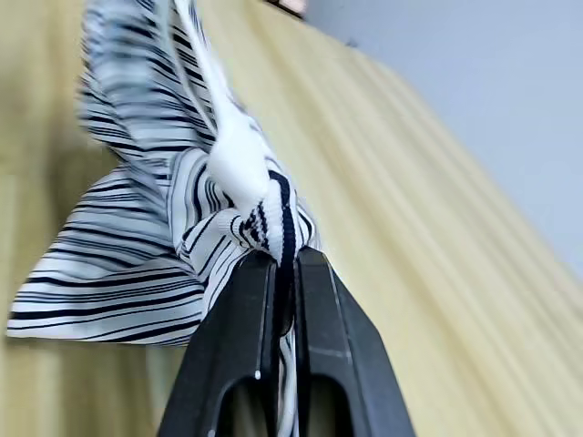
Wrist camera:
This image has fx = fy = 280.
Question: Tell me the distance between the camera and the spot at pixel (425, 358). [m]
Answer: 0.250

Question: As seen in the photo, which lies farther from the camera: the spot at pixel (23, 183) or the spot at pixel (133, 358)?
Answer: spot at pixel (23, 183)

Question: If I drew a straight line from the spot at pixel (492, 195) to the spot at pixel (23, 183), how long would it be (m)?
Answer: 0.768

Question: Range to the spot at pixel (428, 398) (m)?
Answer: 0.226

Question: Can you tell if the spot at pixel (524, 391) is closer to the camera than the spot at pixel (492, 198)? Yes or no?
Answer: Yes.

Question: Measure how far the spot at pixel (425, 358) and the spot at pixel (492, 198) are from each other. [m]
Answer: 0.523

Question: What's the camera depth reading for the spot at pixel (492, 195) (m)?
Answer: 0.622

